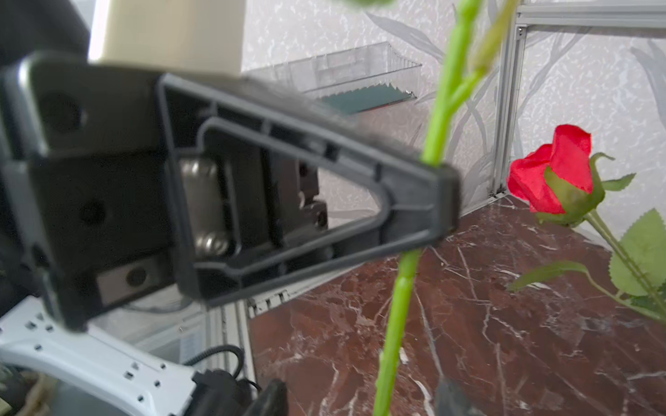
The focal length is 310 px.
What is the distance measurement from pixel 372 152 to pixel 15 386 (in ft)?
2.56

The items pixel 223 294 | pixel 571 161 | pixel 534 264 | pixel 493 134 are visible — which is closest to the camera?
pixel 223 294

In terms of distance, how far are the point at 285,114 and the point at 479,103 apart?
0.77 metres

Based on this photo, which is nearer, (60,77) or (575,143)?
(60,77)

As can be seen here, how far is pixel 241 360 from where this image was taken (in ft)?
1.80

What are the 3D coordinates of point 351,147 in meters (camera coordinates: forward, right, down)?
(0.073, 0.005, -0.013)

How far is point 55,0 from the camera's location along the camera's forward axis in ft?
0.44

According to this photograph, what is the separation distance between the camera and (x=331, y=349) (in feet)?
1.79

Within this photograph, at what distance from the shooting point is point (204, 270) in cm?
9.9

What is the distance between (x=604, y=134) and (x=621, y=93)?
72 millimetres

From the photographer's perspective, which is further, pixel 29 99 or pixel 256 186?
pixel 256 186

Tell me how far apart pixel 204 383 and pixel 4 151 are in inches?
14.42

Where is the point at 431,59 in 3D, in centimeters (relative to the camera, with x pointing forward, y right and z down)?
(63.7, 20.9, -29.0)

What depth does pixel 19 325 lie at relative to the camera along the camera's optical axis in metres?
0.34

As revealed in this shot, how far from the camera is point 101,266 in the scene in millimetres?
95

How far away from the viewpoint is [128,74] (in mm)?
86

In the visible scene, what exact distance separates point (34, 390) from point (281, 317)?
42.2cm

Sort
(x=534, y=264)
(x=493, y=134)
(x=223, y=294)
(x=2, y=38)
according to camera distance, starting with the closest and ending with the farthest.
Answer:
(x=223, y=294)
(x=2, y=38)
(x=534, y=264)
(x=493, y=134)

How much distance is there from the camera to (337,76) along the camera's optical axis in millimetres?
581

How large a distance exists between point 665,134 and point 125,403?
2.751 feet

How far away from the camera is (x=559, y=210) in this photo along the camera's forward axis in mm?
199

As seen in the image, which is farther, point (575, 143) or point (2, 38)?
point (575, 143)

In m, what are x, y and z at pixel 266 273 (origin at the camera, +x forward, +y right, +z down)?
(0.094, -0.019, 0.018)
